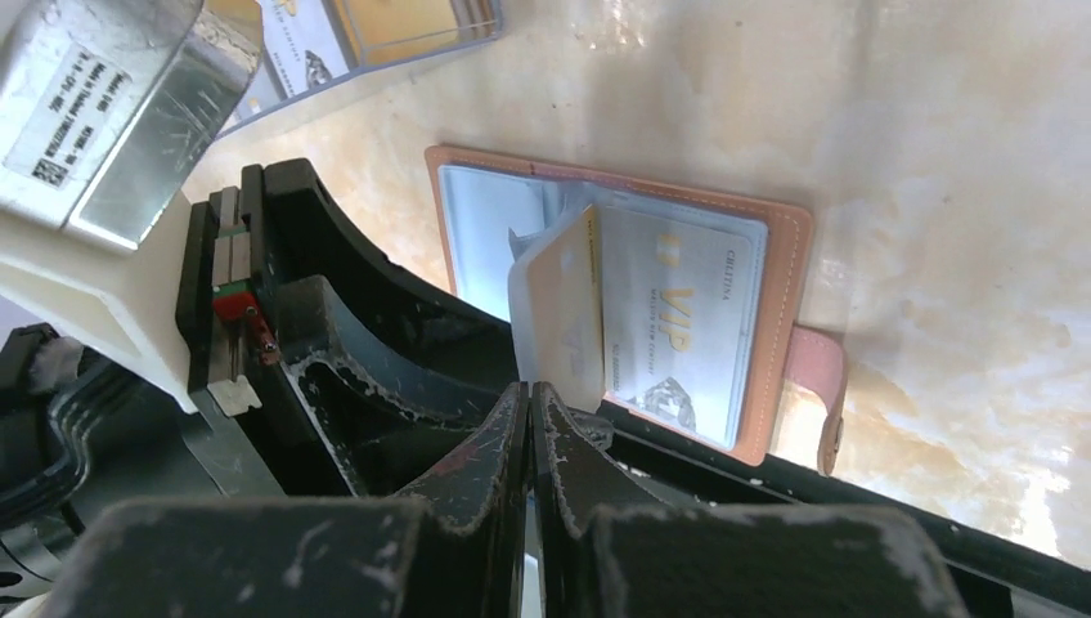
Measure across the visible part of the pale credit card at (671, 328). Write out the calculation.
True span ≈ 5.8 cm
Endpoints: (602, 319), (749, 339)
Apparent span = √((749 - 602)² + (339 - 319)²) = 148 px
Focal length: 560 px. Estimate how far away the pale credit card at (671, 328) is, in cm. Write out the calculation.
Depth = focal length · true span / apparent span = 560 · 5.8 / 148 = 21.9 cm
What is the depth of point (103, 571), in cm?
3.1
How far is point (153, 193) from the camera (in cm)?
8.6
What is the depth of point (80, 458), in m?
0.118
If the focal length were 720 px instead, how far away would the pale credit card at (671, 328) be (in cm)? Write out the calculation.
Depth = focal length · true span / apparent span = 720 · 5.8 / 148 = 28.2 cm
